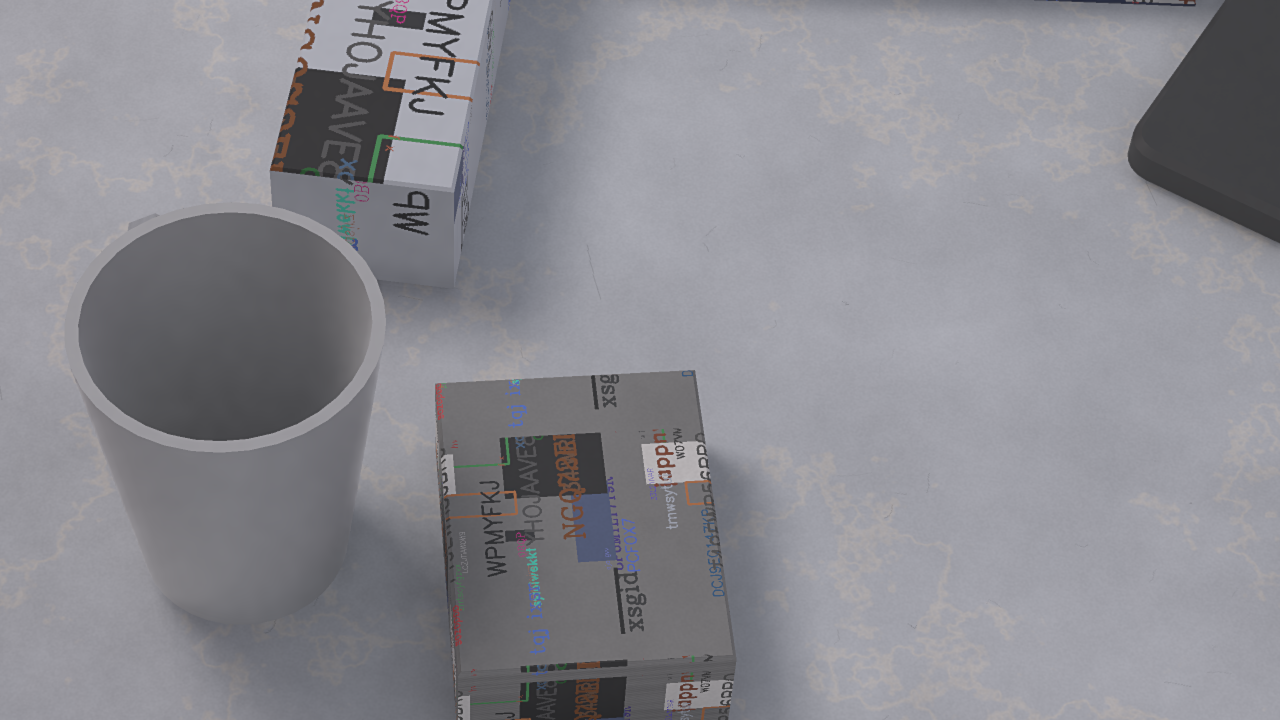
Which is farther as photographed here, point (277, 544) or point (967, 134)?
point (967, 134)

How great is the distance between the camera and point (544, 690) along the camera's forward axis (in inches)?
27.08

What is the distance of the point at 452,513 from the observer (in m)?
0.705

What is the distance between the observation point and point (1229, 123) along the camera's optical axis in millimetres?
816

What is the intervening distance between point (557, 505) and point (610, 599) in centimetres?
2.9

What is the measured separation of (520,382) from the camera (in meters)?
0.730

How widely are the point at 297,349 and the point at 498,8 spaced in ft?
0.464

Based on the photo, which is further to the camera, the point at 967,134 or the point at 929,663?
the point at 967,134

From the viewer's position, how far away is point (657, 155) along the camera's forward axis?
81.5 centimetres

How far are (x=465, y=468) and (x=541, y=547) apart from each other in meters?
0.028

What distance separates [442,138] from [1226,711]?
9.33 inches

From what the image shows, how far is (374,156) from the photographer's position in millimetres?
757

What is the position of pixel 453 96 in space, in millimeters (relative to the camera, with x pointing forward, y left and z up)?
(771, 47, 67)

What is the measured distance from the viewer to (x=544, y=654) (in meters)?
0.683

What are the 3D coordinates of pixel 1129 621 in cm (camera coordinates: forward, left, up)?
(73.1, -11.7, -6.3)

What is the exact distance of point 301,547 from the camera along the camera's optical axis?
694 millimetres

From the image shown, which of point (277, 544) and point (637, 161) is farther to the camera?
point (637, 161)
